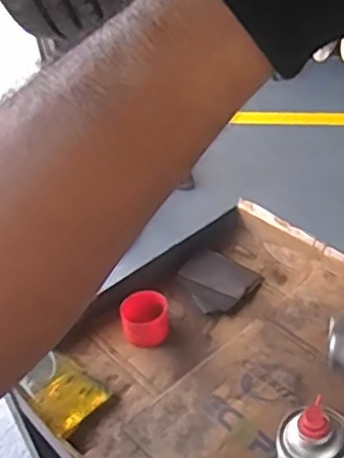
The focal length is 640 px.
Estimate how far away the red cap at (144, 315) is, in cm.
93.1
